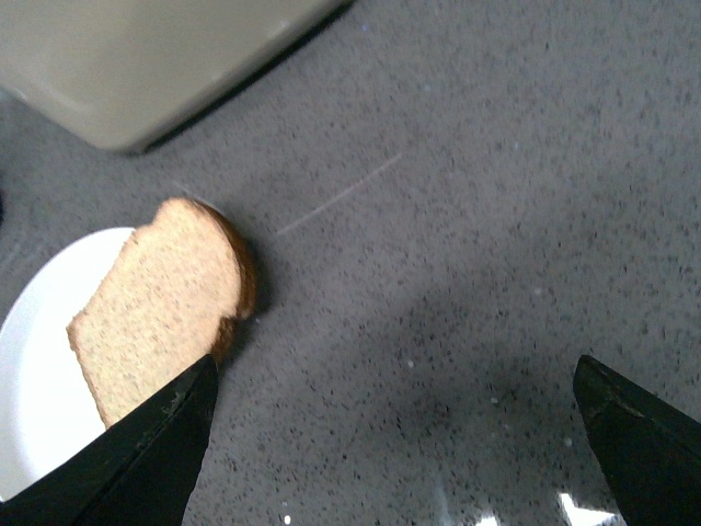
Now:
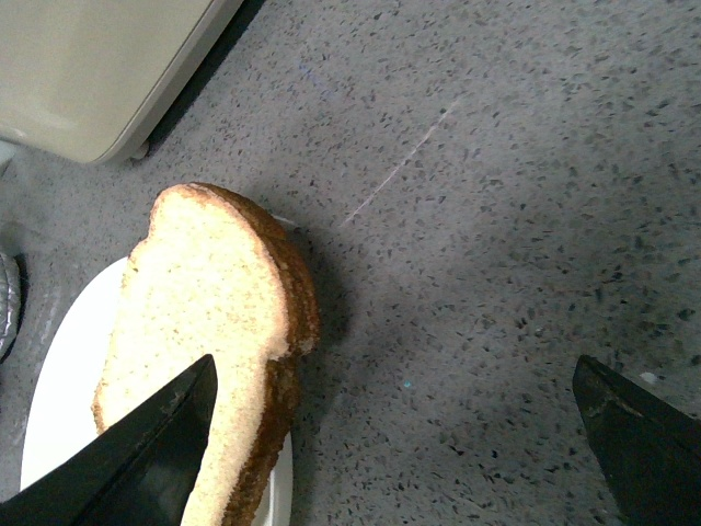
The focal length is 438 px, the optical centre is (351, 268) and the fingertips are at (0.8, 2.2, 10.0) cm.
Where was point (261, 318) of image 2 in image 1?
[222, 293]
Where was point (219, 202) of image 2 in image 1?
[210, 219]
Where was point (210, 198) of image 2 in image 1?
[204, 215]
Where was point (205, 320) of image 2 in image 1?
[183, 286]
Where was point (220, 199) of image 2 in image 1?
[211, 218]
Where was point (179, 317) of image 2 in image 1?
[162, 279]
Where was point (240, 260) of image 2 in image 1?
[216, 256]
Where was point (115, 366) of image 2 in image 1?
[99, 302]
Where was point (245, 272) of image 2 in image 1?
[218, 264]
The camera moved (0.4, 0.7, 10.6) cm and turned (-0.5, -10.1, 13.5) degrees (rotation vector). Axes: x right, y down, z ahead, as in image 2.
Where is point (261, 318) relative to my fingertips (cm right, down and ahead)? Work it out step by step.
Same point in image 1: (222, 293)
Lens distortion: small
Without the rotation = (222, 293) rotated by (0.5, 10.1, -13.5) degrees = (310, 308)
Shift in x = 310 - 261 = 49 px
Pixels from centre = 310 - 351 = -41 px
Depth = (focal length * move right - pixels from centre * move ahead) / shift = (438 * 0.4 - (-41) * 10.6) / 49 = (175.2 - (-434.6)) / 49 = 609.8 / 49 = 12.4 cm
Right of the camera = (x - centre x) * depth / focal length = (261 - 351) * 12.4 / 438 = -2.5 cm
Down from the camera = (y - centre y) * depth / focal length = (318 - 268) * 12.4 / 438 = 1.4 cm
Offset = (right, down, depth) - fingertips = (-2.5, 1.4, 12.4) - (0.8, 2.2, 10.0) = (-3.3, -0.8, 2.4) cm
Between the fingers? no
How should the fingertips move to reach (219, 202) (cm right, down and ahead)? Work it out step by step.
Same point in image 1: (210, 219)
Lens distortion: small
Without the rotation = (210, 219) rotated by (0.5, 10.1, -13.5) degrees = (283, 241)
Shift in x = 283 - 219 = 64 px
Pixels from centre = 283 - 351 = -68 px
Depth = (focal length * move right - pixels from centre * move ahead) / shift = (438 * 0.4 - (-68) * 10.6) / 64 = (175.2 - (-720.8)) / 64 = 896 / 64 = 14.0 cm
Right of the camera = (x - centre x) * depth / focal length = (219 - 351) * 14.0 / 438 = -4.2 cm
Down from the camera = (y - centre y) * depth / focal length = (202 - 268) * 14.0 / 438 = -2.1 cm
Offset = (right, down, depth) - fingertips = (-4.2, -2.1, 14.0) - (0.8, 2.2, 10.0) = (-5.0, -4.3, 4.0) cm
Between the fingers? no
